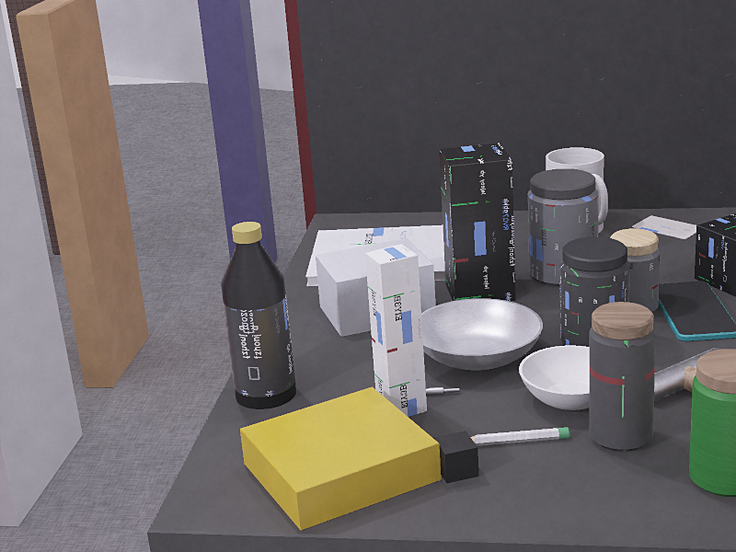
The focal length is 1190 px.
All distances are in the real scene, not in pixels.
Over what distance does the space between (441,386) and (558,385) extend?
0.127 meters

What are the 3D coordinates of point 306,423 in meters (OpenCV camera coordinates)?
(-0.060, 0.145, 1.168)

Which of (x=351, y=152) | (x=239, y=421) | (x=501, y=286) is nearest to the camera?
(x=239, y=421)

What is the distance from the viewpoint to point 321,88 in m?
1.820

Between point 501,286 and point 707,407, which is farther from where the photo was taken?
point 501,286

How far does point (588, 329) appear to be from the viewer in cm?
133.0

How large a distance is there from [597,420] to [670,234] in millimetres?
579

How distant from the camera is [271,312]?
1.247 meters

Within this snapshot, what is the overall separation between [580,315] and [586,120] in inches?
21.14

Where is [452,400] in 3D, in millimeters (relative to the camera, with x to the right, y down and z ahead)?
(90, 133, 1274)

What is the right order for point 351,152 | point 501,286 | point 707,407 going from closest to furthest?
point 707,407 < point 501,286 < point 351,152

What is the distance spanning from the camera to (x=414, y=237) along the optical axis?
167.8cm

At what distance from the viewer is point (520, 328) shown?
54.38 inches

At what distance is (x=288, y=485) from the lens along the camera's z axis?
1.074 metres

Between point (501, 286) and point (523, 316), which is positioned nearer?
point (523, 316)

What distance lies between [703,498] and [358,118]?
3.051 feet

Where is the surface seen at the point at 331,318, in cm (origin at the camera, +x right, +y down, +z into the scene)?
(-4.5, 5.3, 146.6)

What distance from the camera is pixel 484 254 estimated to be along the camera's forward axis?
1465mm

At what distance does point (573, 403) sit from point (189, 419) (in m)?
1.788

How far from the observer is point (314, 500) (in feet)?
3.511

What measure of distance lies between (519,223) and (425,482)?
0.694 meters

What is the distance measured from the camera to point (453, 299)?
150.3 centimetres

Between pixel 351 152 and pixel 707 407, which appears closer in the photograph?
pixel 707 407
